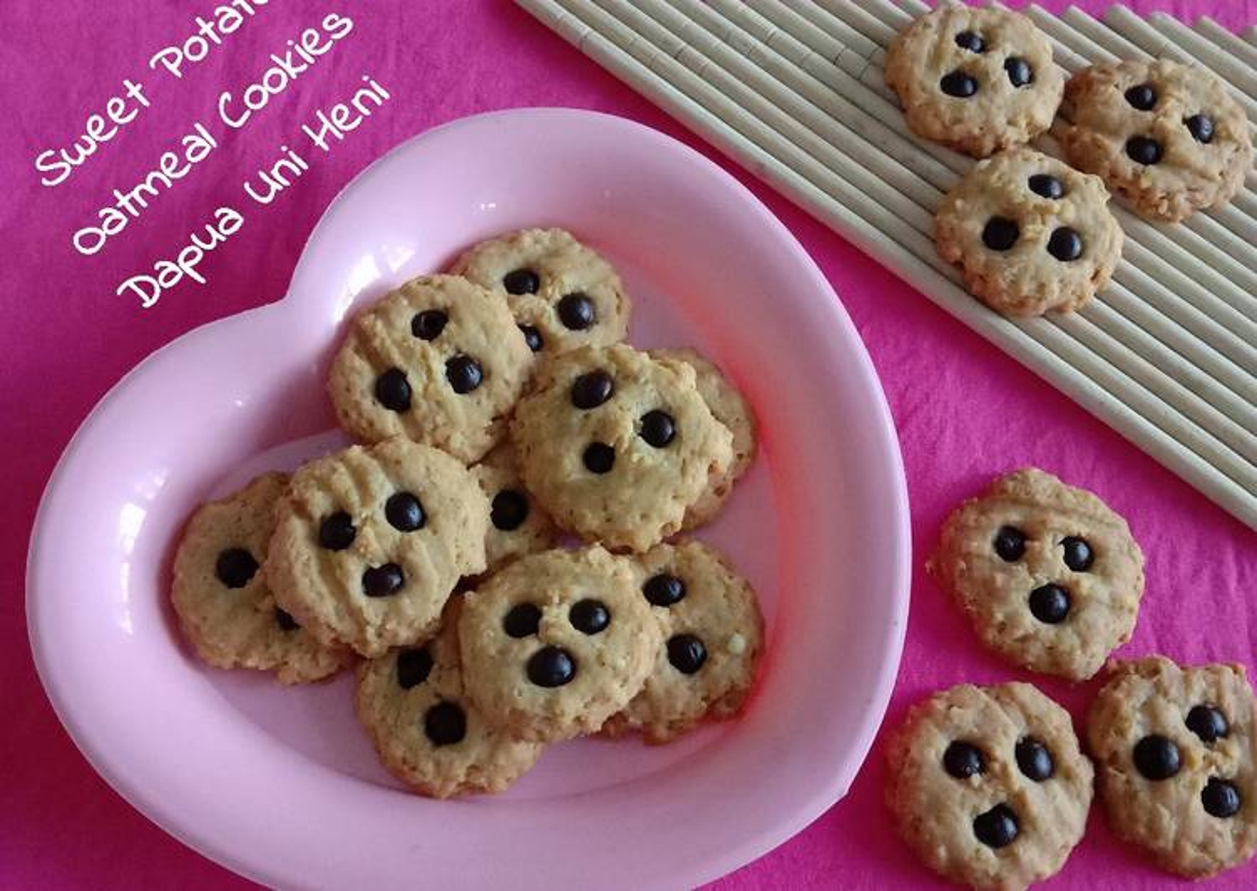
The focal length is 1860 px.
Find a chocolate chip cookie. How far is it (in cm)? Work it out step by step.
Pixel: (618, 444)
Edge pixels: (523, 399), (707, 486)
Apparent span = √((707 - 523)² + (486 - 399)²) = 204 px
True span ≈ 4.3 cm
Distance = focal length · true span / apparent span = 1860 · 4.3 / 204 = 39.2 cm
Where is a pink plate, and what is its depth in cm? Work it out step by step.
Pixel: (282, 417)
Edge pixels: (54, 692), (884, 404)
Apparent span = √((884 - 54)² + (692 - 404)²) = 879 px
True span ≈ 18.2 cm
Distance = focal length · true span / apparent span = 1860 · 18.2 / 879 = 38.5 cm
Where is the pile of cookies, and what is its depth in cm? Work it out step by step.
Pixel: (489, 526)
Edge pixels: (223, 667), (735, 391)
Apparent span = √((735 - 223)² + (667 - 391)²) = 582 px
True span ≈ 12.1 cm
Distance = focal length · true span / apparent span = 1860 · 12.1 / 582 = 38.7 cm
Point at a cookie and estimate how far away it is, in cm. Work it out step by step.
Pixel: (375, 543)
Edge pixels: (288, 610), (469, 473)
Apparent span = √((469 - 288)² + (610 - 473)²) = 227 px
True span ≈ 4.6 cm
Distance = focal length · true span / apparent span = 1860 · 4.6 / 227 = 37.7 cm
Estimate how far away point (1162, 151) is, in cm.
45.5
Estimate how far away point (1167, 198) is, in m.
0.454
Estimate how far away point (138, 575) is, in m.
0.379
